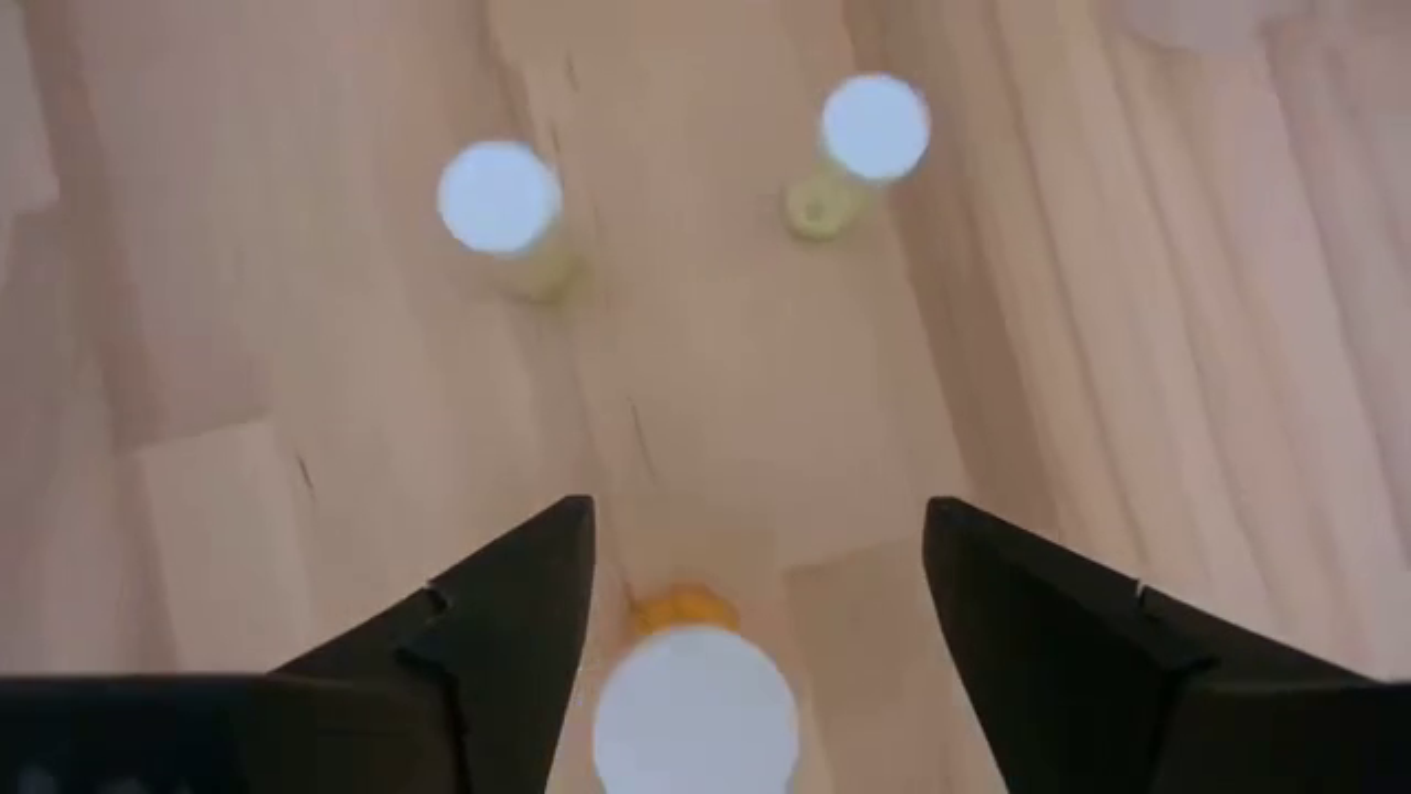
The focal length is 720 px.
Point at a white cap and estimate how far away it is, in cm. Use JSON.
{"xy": [695, 706], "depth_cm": 14.9}
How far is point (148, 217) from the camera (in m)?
0.213
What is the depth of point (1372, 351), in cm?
24.1
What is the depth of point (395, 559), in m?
0.211
